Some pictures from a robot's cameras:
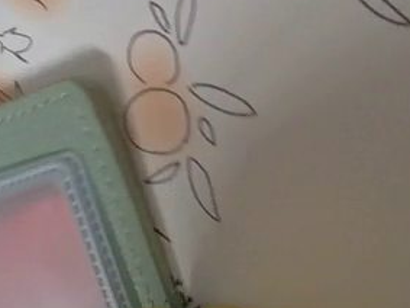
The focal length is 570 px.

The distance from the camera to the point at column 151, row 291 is 98 mm.
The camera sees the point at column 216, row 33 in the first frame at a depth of 83 mm.
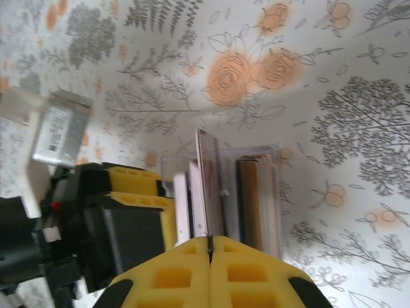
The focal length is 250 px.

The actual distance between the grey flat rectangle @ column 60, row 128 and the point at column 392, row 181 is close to 197 mm.
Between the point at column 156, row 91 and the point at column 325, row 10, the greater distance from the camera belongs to the point at column 156, row 91.
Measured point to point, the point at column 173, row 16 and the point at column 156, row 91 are 74 mm apart.
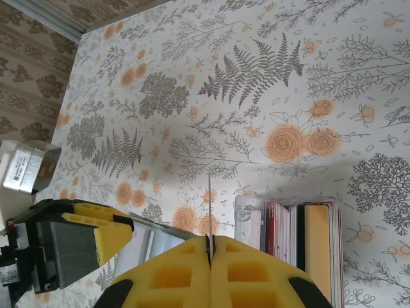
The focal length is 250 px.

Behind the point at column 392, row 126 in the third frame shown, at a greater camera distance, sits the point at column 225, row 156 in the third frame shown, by 101 mm.
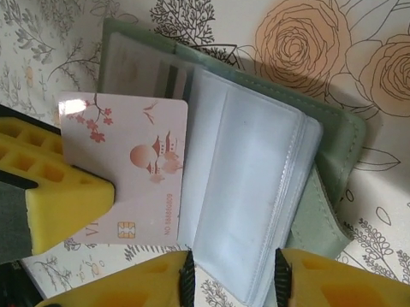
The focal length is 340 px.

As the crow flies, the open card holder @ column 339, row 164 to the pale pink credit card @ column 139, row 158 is 88 mm.
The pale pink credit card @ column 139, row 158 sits 157 mm from the camera.
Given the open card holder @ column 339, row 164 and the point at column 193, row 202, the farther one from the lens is the point at column 193, row 202.
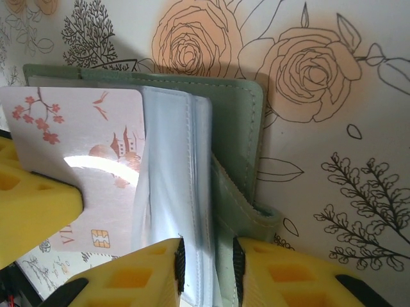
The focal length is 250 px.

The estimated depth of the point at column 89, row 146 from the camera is 103 mm.
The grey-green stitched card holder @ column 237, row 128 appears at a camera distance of 84 mm.
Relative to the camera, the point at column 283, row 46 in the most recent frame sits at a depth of 71 mm.
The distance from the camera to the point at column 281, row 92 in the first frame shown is 81 mm.
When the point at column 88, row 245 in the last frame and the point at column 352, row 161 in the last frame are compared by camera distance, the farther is the point at column 88, row 245 in the last frame.
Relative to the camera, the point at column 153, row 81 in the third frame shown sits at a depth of 462 mm.
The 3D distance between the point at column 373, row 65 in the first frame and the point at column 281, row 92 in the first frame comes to 13 mm.
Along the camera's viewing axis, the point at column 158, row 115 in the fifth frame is 90 mm out.
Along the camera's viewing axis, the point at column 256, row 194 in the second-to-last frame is 133 mm out.
